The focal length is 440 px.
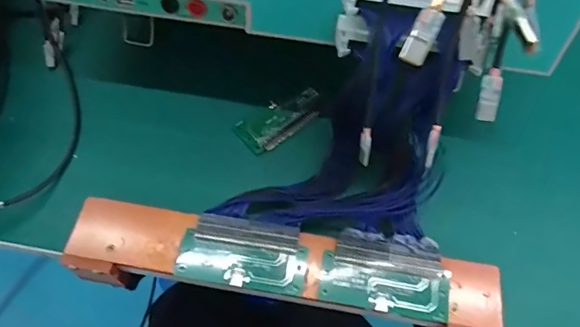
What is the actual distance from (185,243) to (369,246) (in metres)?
0.14

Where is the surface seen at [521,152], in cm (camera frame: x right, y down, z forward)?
(24.1, -1.1, 45.5)

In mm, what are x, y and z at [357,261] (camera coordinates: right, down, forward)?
(52, 76, 340)

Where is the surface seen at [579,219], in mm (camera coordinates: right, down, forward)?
(299, 58, 452)

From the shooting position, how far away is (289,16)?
1.084 ft

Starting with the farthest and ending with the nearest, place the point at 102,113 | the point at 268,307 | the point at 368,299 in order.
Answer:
1. the point at 268,307
2. the point at 102,113
3. the point at 368,299

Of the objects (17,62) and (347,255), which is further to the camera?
(17,62)

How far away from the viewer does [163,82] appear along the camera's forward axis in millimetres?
506

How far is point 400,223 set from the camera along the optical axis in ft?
1.16

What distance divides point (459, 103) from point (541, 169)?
0.12 meters

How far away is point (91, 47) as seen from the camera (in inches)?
17.66

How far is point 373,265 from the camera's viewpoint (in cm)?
33.8

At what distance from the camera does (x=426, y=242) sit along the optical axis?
0.34 metres

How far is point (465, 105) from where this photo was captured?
437mm

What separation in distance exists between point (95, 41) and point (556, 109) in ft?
1.55

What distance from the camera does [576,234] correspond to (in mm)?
453

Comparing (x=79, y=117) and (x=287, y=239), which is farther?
(x=79, y=117)

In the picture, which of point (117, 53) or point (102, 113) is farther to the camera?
point (117, 53)

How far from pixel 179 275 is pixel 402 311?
171 mm

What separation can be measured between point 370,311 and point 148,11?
0.944ft

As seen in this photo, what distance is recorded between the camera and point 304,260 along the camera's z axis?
342 millimetres

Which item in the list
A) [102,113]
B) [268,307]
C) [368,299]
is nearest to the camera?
[368,299]

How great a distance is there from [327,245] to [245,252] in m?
0.07
